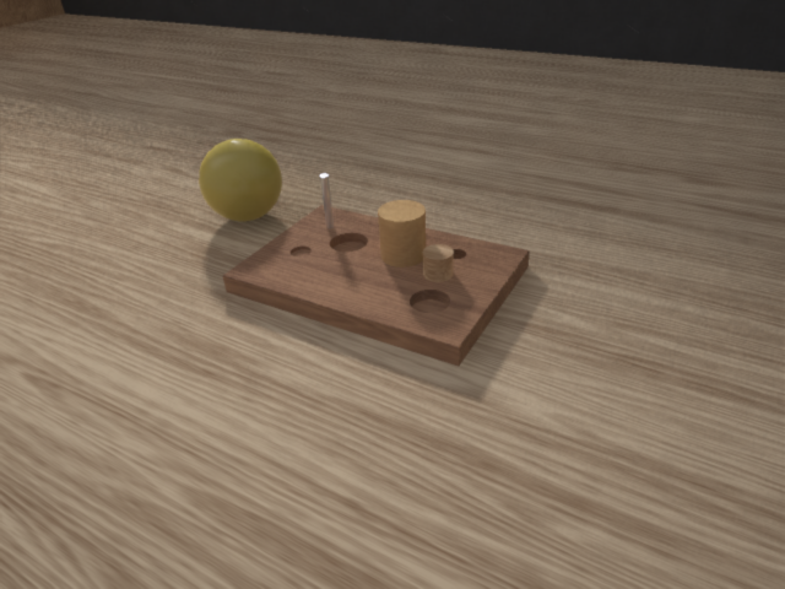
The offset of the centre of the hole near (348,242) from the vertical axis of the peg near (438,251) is 8cm.
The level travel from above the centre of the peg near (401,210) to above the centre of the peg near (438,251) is 3cm.
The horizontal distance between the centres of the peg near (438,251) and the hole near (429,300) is 3cm.
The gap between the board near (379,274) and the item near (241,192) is 3cm.
